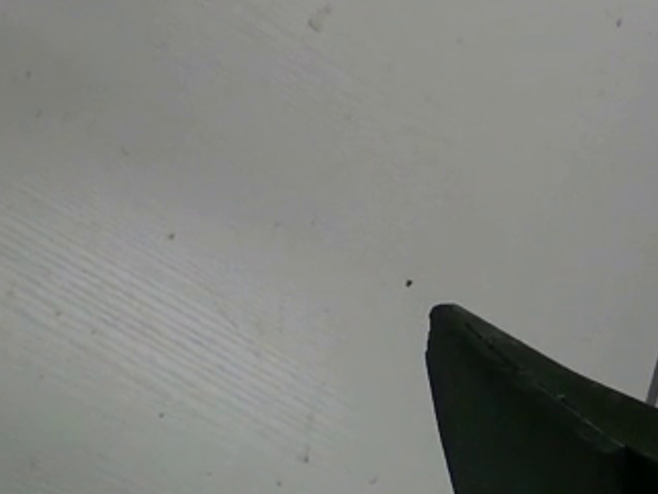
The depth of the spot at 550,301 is forty-seven centimetres.
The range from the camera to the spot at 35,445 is thirty-four centimetres.
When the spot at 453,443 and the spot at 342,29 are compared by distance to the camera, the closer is the spot at 453,443.
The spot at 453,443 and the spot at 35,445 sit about twenty-six centimetres from each other.
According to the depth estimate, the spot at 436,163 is forty-five centimetres from the camera.
